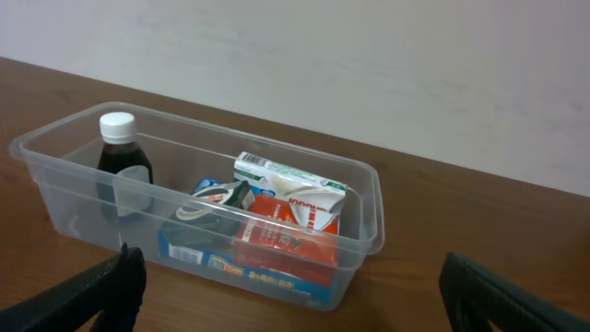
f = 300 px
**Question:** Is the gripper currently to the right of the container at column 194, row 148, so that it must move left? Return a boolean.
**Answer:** True

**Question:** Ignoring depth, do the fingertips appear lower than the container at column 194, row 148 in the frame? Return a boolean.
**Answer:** True.

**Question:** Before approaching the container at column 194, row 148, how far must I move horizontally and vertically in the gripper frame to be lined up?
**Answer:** Go 4.6 inches left and 2.2 inches down.

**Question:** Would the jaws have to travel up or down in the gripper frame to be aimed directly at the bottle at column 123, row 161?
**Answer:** Go down.

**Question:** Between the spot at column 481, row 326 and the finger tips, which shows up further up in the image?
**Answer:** In the image, the finger tips appear further up.

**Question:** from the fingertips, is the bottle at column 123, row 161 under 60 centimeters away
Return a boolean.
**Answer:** True

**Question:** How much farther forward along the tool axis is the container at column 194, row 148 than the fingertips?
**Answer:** Around 10.0 inches forward.

